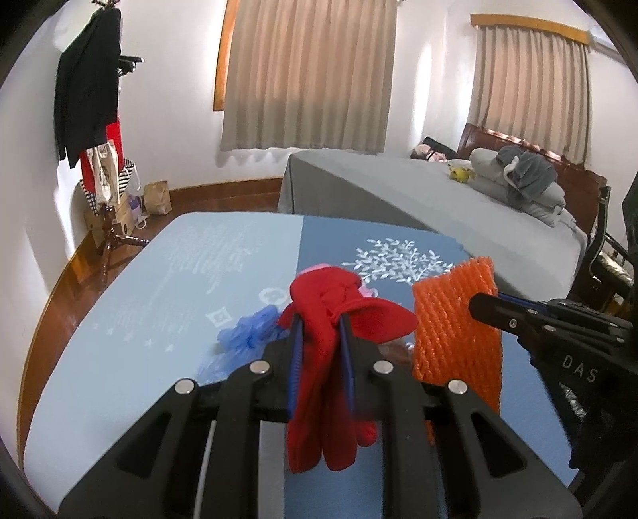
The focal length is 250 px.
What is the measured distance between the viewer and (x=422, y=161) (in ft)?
6.709

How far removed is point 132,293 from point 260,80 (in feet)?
6.494

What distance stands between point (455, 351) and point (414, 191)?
0.964m

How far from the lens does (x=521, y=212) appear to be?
1153 millimetres

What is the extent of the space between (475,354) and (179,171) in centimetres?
219.0

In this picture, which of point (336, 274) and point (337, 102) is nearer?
point (336, 274)

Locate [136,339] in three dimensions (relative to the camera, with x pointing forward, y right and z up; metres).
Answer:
(0.195, -0.194, -0.081)

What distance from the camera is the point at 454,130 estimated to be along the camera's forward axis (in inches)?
95.68

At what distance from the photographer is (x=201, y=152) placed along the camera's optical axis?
67.49 inches

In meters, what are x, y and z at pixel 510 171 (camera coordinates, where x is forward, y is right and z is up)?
(1.090, 1.159, 0.555)

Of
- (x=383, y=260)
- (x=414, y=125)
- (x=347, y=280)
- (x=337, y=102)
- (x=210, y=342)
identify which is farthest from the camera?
(x=414, y=125)

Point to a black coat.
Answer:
(87,88)

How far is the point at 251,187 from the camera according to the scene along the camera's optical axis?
2.071 meters

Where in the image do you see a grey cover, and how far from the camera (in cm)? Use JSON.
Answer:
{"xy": [419, 191], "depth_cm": 98.8}

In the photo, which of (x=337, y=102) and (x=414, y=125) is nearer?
(x=337, y=102)

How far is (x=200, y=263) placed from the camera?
1.049 feet

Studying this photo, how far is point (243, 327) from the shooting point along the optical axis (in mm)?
184

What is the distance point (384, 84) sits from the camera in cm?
195.7

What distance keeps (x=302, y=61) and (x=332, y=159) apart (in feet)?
3.714
